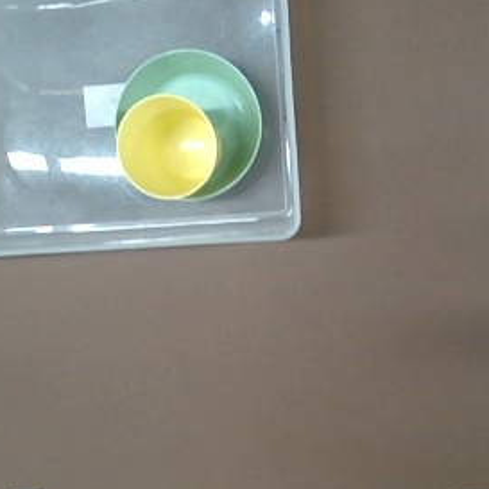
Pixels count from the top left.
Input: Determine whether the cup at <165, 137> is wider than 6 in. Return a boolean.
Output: false
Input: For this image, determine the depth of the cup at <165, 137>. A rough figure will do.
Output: That's 54 cm.
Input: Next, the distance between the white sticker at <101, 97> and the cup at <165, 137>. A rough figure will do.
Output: I get 10 cm.
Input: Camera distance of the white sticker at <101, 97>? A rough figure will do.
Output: 60 cm or so.
